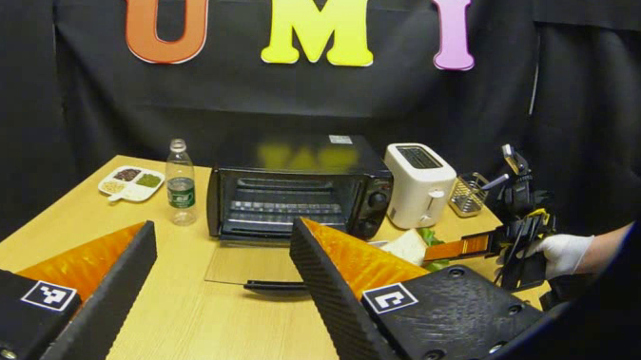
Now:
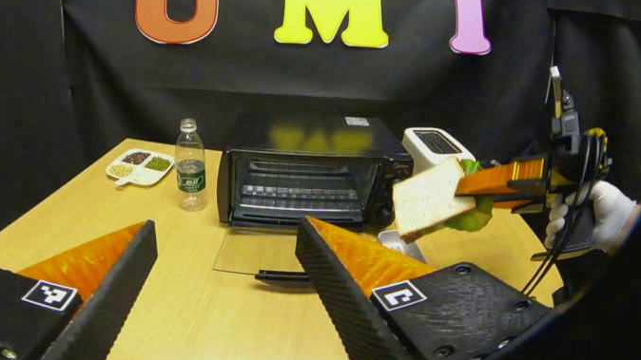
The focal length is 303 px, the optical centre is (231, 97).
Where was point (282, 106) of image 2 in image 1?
[269, 125]
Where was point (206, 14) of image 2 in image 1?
[195, 34]
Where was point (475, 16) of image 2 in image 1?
[460, 33]
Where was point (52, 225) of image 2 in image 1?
[48, 239]
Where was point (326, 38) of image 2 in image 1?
[312, 58]
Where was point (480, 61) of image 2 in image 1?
[464, 76]
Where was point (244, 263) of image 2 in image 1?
[234, 274]
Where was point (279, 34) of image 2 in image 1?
[265, 54]
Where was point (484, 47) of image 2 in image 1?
[467, 63]
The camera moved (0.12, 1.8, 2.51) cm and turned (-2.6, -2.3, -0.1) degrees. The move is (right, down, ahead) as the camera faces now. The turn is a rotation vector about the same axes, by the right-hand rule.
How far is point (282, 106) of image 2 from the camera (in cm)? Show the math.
Same point in image 1: (269, 125)
Lens distortion: small
Corrected for the turn = (269, 125) rotated by (2.6, 2.3, 0.1) degrees = (281, 111)
Parallax in y = 111 - 106 = 5 px, too small to triangulate
Depth ≈ 84.7 cm
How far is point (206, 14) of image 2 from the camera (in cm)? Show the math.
Same point in image 1: (195, 34)
Lens distortion: too large to triangulate
Depth ≈ 82.7 cm
